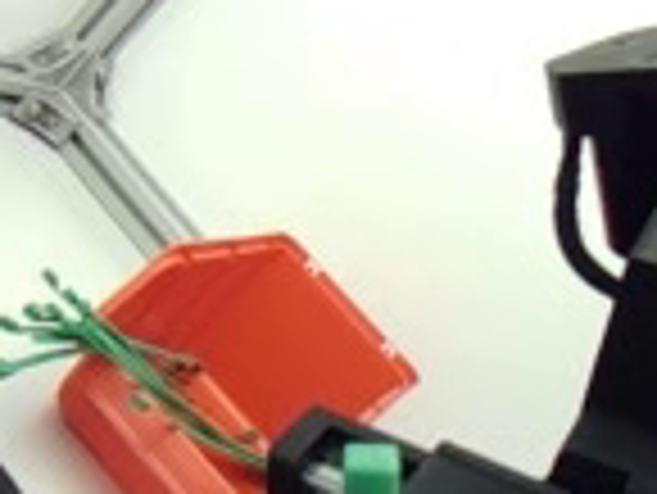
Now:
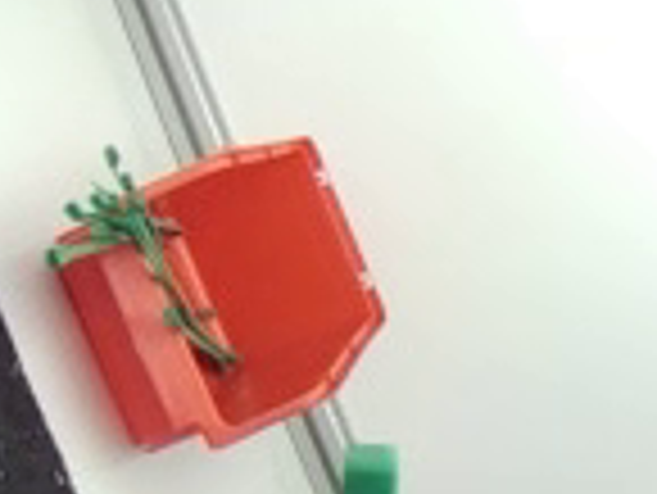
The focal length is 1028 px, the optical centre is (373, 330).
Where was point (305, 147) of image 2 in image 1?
[283, 242]
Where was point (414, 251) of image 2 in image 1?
[437, 315]
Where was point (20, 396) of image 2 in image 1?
out of view
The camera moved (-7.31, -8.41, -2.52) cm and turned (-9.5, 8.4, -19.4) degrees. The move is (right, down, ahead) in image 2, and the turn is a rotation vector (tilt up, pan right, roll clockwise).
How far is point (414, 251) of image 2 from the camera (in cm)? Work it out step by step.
In image 1: (437, 315)
Lens distortion: small
Corrected for the turn = (437, 315) rotated by (9.5, -8.4, 19.4) degrees = (319, 142)
Disparity in y = 142 - 251 = -109 px
Pixels from centre = 142 - 330 = -188 px
Depth = (focal length · move down - pixels from centre · move ahead) / disparity = (1028 · (-8.41) - (-188) · (-2.52)) / (-109) = (-8645.48 - 473.76) / (-109) = -9119.24 / (-109) = 83.7 cm
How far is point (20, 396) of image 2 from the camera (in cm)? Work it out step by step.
In image 1: out of view, so can't triangulate
Depth by eye ≈ 46.9 cm
